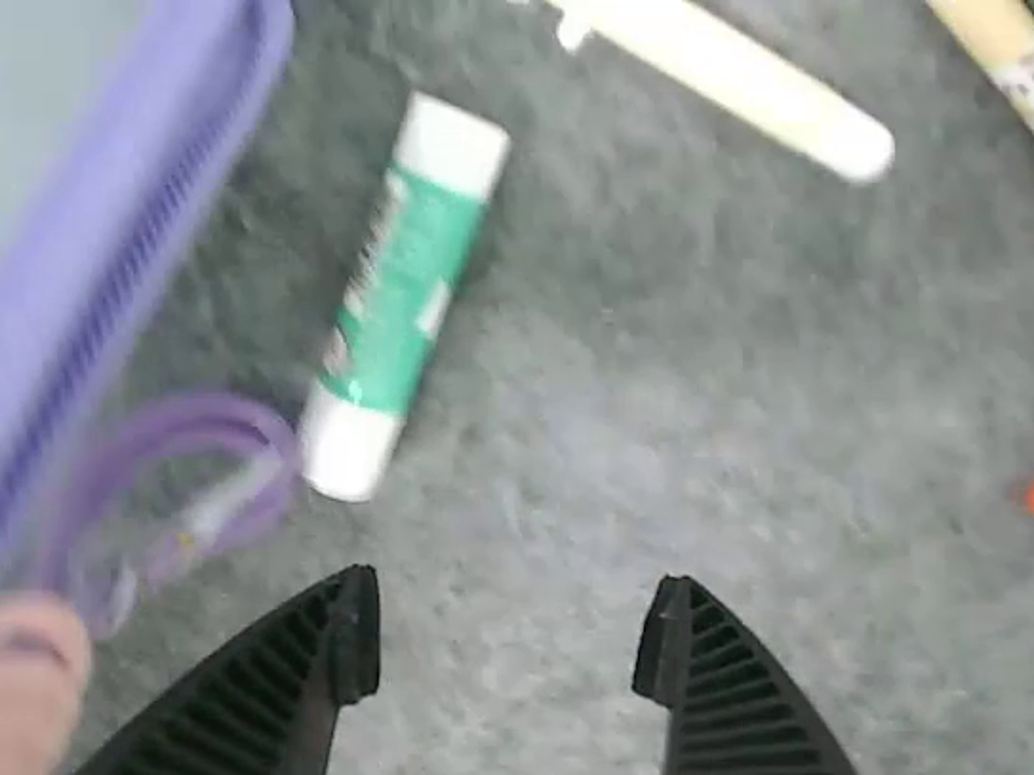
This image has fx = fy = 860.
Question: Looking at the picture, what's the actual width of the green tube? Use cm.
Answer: 2.0

